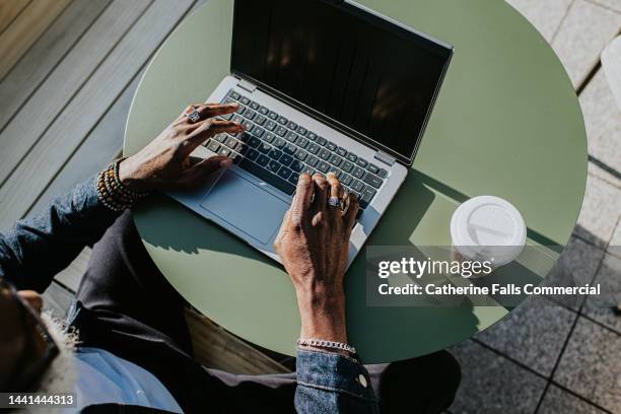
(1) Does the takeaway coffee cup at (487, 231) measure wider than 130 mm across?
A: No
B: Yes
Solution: A: No
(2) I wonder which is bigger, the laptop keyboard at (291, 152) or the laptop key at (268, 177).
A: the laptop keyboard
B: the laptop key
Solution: A: the laptop keyboard
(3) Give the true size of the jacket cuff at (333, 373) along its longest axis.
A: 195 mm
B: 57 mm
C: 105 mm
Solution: C: 105 mm
